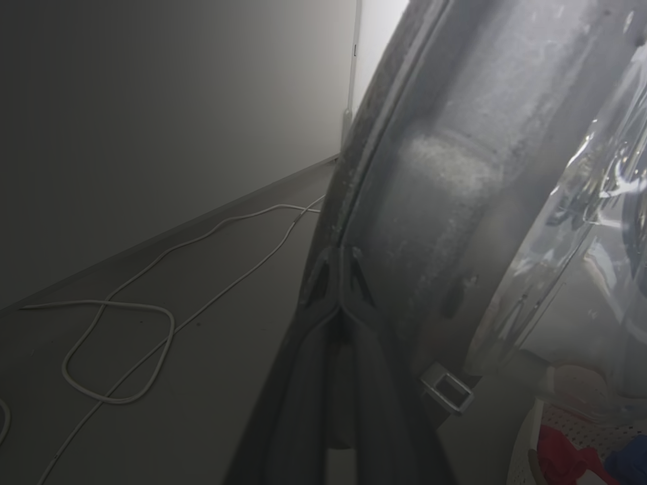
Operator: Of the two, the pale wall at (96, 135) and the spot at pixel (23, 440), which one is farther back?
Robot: The more distant is the pale wall at (96, 135).
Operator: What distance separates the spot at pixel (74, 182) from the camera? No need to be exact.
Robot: I'd say 28 inches.
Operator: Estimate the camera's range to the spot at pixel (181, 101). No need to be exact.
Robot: 31 inches or so.
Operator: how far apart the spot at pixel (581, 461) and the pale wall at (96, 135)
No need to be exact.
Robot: My estimate is 39 inches.
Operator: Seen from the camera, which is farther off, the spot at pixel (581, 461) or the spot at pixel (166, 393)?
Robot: The more distant is the spot at pixel (166, 393).
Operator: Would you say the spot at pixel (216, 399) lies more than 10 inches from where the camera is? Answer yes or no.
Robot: Yes
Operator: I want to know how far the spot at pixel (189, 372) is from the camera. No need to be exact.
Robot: Looks like 26 inches.
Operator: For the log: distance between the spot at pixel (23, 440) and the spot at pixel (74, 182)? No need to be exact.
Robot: About 19 inches apart.
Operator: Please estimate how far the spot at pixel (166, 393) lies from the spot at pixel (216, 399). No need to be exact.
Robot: My estimate is 4 inches.
